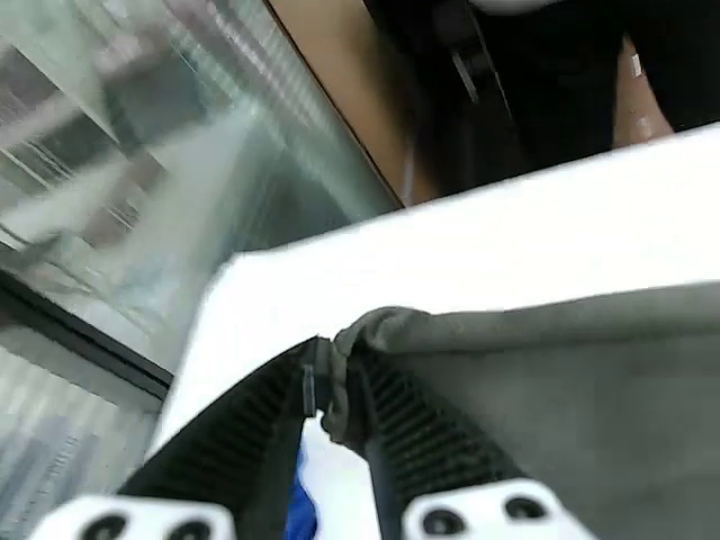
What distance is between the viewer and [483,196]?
54.9cm

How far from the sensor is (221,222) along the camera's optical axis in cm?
86.1

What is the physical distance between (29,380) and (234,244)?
15.43 inches

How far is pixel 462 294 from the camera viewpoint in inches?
18.89

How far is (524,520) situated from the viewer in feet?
0.24

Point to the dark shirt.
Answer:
(563, 372)

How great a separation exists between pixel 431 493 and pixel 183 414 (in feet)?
1.77

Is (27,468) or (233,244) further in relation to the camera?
(233,244)

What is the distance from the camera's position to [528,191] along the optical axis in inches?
20.51

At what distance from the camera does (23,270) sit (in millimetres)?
592

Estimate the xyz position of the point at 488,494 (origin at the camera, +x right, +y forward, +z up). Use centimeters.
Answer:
(1.9, 7.7, -3.4)

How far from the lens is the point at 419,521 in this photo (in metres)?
0.07

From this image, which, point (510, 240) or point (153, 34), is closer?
point (510, 240)

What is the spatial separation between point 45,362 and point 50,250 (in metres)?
0.14

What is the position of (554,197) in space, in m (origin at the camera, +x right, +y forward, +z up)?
(0.191, 0.500, 0.071)

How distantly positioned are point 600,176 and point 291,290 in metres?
0.35

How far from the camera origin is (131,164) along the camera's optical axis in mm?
739
